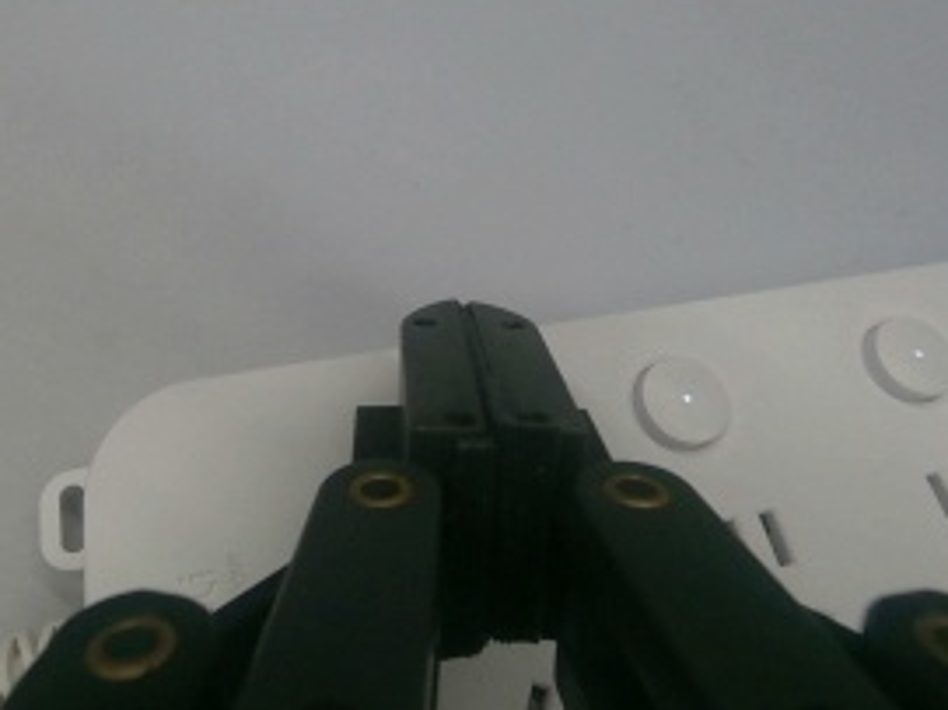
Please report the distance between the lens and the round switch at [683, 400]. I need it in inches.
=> Estimated at 4.7 in.
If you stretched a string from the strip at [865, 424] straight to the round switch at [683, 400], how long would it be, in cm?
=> Somewhere around 3.1 cm.
